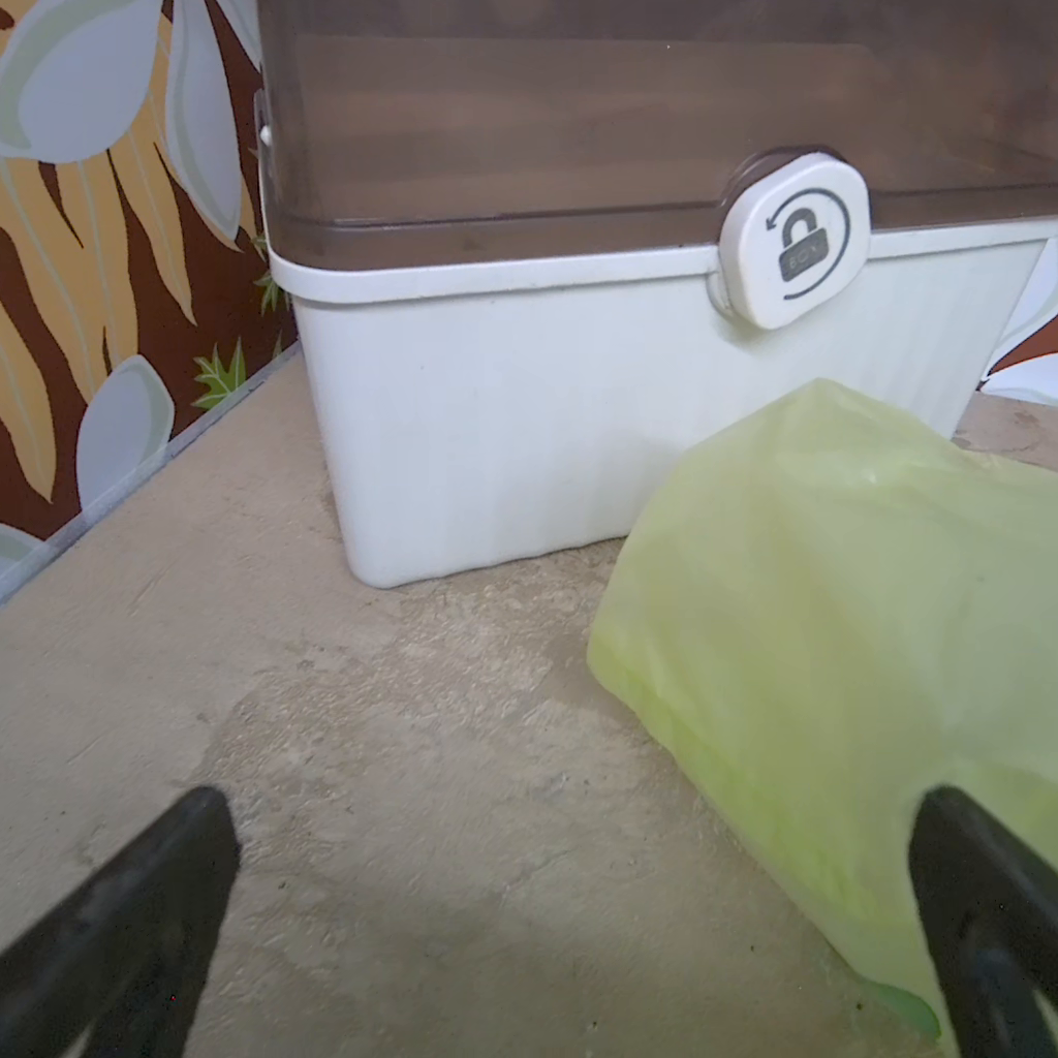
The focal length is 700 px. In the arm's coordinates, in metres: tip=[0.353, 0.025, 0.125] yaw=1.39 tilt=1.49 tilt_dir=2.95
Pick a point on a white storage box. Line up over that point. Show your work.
White storage box: pixel (662, 256)
Where the gripper would land: below the image
Gap right in the image ≈ 0.027 m
Gap up in the image ≈ 0.165 m
Image right, in the arm's axes = (cos(yaw), sin(yaw)) = (cos(1.39), sin(1.39)) = (0.180, 0.984)
Image up, in the arm's axes = (-sin(yaw), cos(yaw)) = (-0.984, 0.180)
Move = gap right · image right + gap up · image up = 0.027 · (0.180, 0.984) + 0.165 · (-0.984, 0.180) = (-0.158, 0.056) m
Goal = tip + move = (0.353, 0.025) + (-0.158, 0.056) = (0.195, 0.081) m
Length of the move = √((-0.158)² + 0.056²) = 0.168 m
Lined up to begin with (within 0.02 m)? 0.168 ≥ 0.02, so no
